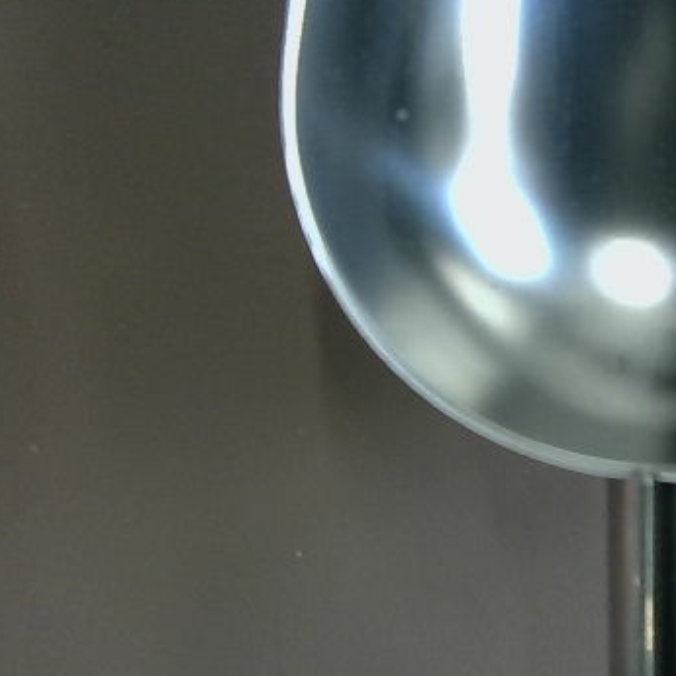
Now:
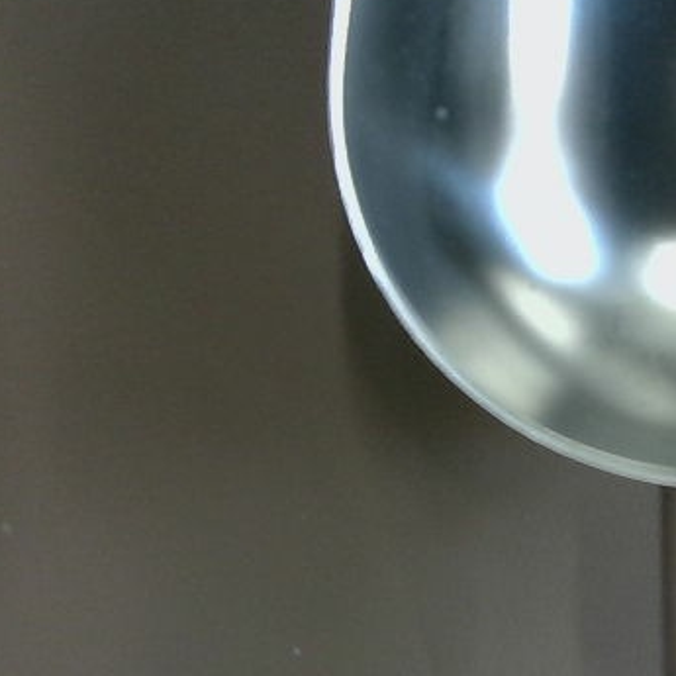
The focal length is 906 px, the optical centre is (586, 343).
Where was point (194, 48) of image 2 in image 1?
[193, 9]
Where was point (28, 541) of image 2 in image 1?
[58, 463]
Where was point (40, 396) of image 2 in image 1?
[64, 331]
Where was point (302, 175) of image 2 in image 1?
hidden
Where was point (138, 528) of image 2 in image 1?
[156, 448]
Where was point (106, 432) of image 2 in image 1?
[125, 362]
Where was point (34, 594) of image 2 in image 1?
[64, 511]
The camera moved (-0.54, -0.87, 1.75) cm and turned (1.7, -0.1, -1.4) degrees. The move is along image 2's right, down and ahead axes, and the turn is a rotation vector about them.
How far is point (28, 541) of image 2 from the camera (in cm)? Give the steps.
In image 1: (58, 463)
Lens distortion: small
With the camera's turn undone = (58, 463) rotated by (-1.7, 0.1, 1.4) degrees = (55, 477)
Parallax in y = 477 − 541 = -64 px
Pixels from centre = 477 − 343 = 134 px
Depth = (focal length × move down − pixels from centre × move ahead) ÷ parallax = (906 × (-0.87) − 134 × 1.75) ÷ (-64) = (-788.22 − 234.5) ÷ (-64) = -1022.72 ÷ (-64) = 16.0 cm
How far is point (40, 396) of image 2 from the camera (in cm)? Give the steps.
In image 1: (64, 331)
Lens distortion: small
With the camera's turn undone = (64, 331) rotated by (-1.7, 0.1, 1.4) degrees = (66, 345)
Parallax in y = 345 − 396 = -51 px
Pixels from centre = 345 − 343 = 2 px
Depth = (focal length × move down − pixels from centre × move ahead) ÷ parallax = (906 × (-0.87) − 2 × 1.75) ÷ (-51) = (-788.22 − 3.5) ÷ (-51) = -791.72 ÷ (-51) = 15.5 cm
